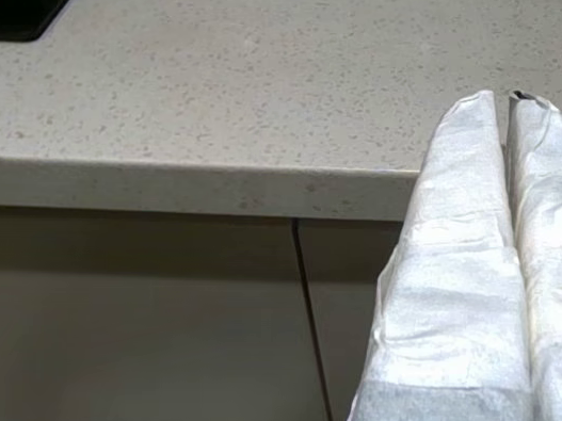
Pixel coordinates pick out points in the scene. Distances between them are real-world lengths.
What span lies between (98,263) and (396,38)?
0.23 metres

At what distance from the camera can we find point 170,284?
18.71 inches

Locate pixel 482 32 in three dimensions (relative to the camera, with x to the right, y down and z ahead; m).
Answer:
(0.120, -0.108, 0.394)

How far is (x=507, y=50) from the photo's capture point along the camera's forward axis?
1.252ft

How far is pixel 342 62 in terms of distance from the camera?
0.39 meters

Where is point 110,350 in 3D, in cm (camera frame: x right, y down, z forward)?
(-12.2, 10.2, 56.1)

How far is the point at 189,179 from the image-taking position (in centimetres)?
36.9

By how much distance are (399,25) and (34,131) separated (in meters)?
0.21

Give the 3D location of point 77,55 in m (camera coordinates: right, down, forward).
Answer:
(-0.117, -0.093, 0.435)

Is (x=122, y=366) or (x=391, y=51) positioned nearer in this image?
(x=391, y=51)

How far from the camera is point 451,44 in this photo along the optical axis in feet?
1.28

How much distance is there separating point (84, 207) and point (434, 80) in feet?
0.66

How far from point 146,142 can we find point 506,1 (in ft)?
0.76

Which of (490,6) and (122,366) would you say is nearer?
(490,6)

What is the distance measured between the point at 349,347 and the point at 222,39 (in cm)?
23.2

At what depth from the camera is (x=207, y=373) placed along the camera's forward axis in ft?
1.87

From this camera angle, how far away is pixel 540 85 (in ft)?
1.19

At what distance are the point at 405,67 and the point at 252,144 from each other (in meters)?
0.10

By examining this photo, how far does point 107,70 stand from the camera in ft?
1.38

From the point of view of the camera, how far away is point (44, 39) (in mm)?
453

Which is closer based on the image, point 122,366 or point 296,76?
point 296,76
